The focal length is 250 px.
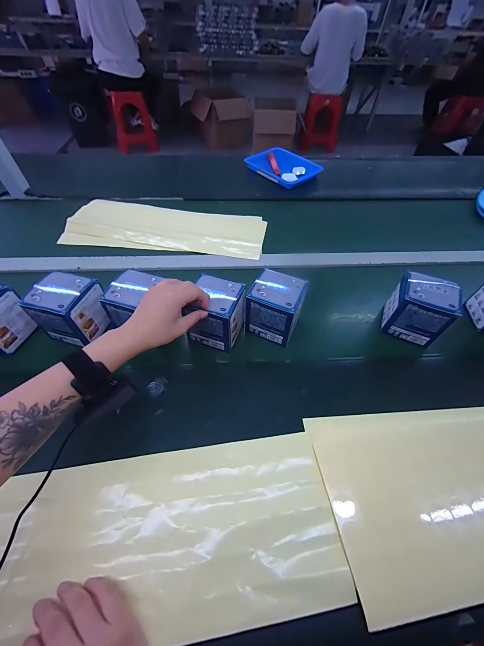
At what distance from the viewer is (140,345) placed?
11.82 inches

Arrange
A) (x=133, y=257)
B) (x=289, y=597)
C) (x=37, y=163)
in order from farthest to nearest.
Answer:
(x=37, y=163), (x=133, y=257), (x=289, y=597)

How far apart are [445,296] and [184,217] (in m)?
0.590

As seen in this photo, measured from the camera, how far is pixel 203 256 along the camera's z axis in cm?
59.3

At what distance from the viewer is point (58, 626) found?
21.4 cm

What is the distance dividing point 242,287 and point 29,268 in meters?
0.501

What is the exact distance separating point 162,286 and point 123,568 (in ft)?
1.018

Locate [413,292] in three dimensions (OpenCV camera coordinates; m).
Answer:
(0.276, -0.048, 0.409)

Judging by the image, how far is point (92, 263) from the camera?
57.3 cm

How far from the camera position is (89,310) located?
1.338 ft

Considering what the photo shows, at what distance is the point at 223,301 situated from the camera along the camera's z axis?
0.381m

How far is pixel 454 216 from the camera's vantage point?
803 millimetres

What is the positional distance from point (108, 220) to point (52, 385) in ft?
1.789

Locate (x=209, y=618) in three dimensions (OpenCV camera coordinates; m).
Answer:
(-0.032, 0.286, 0.246)

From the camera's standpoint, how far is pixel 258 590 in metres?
0.255

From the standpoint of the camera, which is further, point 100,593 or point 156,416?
point 156,416

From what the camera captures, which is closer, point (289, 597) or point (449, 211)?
point (289, 597)

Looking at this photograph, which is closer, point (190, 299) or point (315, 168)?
point (190, 299)

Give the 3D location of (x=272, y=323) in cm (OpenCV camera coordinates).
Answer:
(5.0, 0.0, 42.0)

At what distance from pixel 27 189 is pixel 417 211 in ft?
3.869

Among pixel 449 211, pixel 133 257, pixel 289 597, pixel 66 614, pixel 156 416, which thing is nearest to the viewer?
pixel 66 614

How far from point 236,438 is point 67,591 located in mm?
213

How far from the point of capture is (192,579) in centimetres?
26.1
